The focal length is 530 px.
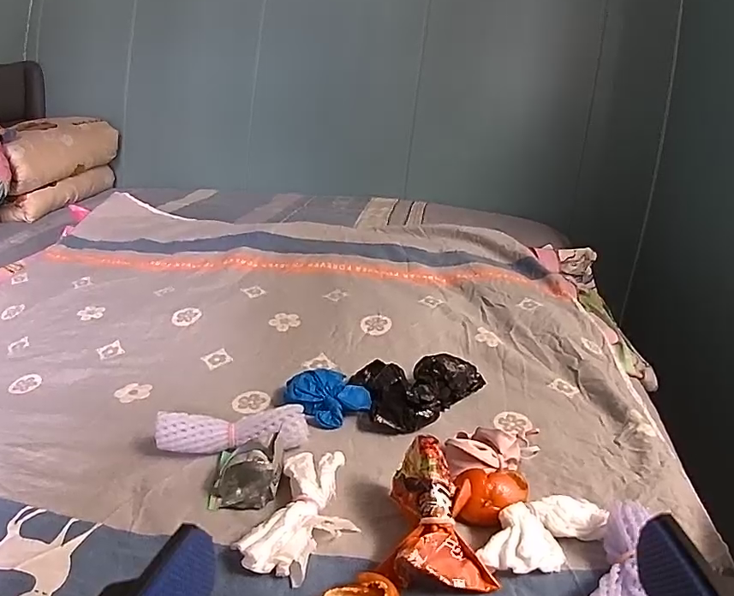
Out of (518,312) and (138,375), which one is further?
(518,312)

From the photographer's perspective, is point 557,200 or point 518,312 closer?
point 518,312

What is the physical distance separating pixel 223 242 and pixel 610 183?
1.35m

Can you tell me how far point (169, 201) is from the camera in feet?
5.61

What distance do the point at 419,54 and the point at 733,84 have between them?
1.02 m

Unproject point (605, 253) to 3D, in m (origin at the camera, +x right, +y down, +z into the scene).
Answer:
(0.858, -0.184, 1.776)

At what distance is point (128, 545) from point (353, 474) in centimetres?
21.4

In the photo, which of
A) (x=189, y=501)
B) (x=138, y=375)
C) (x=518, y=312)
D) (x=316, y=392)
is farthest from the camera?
(x=518, y=312)

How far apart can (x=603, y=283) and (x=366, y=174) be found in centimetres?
95.2

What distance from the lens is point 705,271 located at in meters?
1.19

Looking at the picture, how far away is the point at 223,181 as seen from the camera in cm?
197.5

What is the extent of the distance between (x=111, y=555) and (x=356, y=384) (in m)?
0.33

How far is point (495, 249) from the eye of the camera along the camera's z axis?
1.03 m

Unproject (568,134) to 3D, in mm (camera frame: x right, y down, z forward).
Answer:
(675, -586, 1676)

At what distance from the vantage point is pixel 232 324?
2.418 feet

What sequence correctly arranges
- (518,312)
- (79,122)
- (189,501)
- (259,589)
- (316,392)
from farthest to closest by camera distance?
(79,122) → (518,312) → (316,392) → (189,501) → (259,589)

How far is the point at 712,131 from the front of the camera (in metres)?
1.21

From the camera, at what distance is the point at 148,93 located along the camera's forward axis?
1.91m

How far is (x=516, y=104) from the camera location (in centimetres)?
168.1

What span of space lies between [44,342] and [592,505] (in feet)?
2.38

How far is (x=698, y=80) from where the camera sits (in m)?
1.31

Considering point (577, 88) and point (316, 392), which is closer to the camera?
point (316, 392)

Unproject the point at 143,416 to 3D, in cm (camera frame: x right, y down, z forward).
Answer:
(-24.9, 12.2, 53.4)
